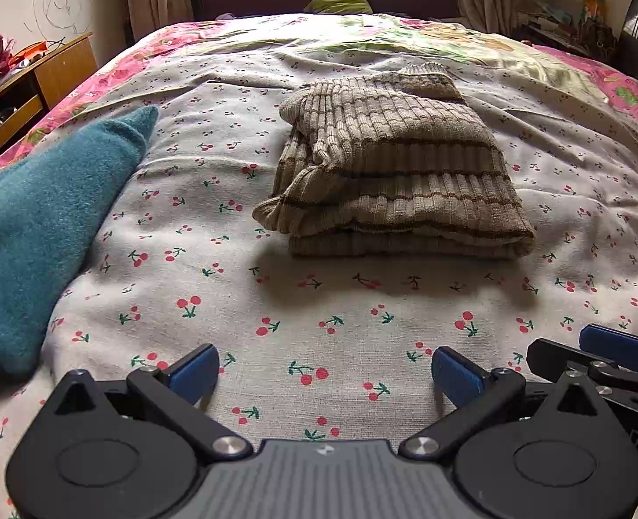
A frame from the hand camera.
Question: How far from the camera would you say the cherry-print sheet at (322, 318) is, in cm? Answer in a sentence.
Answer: The cherry-print sheet at (322, 318) has a depth from the camera of 17.7 cm.

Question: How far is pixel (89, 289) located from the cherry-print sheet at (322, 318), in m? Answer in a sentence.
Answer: The vector from pixel (89, 289) to the cherry-print sheet at (322, 318) has a length of 0.167 m.

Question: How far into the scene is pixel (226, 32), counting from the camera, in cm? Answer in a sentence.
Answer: From the lens, pixel (226, 32) is about 80.2 cm away.

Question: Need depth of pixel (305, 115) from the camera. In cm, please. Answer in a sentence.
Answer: The depth of pixel (305, 115) is 26.0 cm.

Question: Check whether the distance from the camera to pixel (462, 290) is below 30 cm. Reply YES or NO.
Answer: YES

